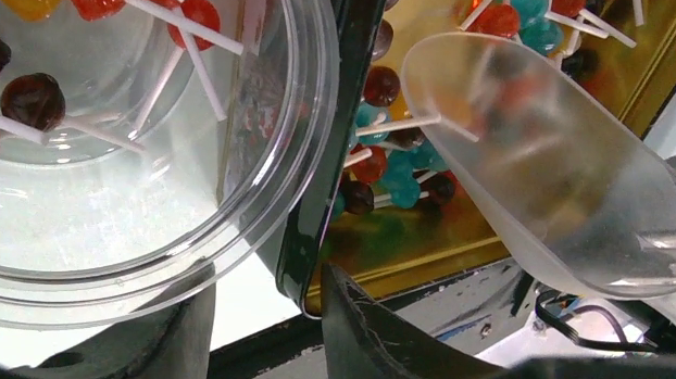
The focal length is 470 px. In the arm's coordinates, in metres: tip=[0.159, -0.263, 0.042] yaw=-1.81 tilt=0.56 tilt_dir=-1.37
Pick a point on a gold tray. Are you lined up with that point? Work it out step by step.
Gold tray: at (401, 248)
Spot straight below the gripper: (264, 272)
Error right in the picture ≈ 0.066 m
Error up in the picture ≈ -0.023 m (as if seen from straight overhead; perspective puts the point's pixel above the landing spot)
Picture right, in the arm's axes = (cos(yaw), sin(yaw)) = (cos(-1.81), sin(-1.81)) = (-0.237, -0.972)
Picture up, in the arm's axes = (-sin(yaw), cos(yaw)) = (0.972, -0.237)
Move = error right × picture right + error up × picture up = 0.066 × (-0.237, -0.972) + (-0.023) × (0.972, -0.237) = (-0.038, -0.059) m
Goal = tip + move = (0.159, -0.263) + (-0.038, -0.059) = (0.121, -0.322) m
Distance to move = √((-0.038)² + (-0.059)²) = 0.070 m
Lined up (within 0.02 m)? 0.070 ≥ 0.02, so no
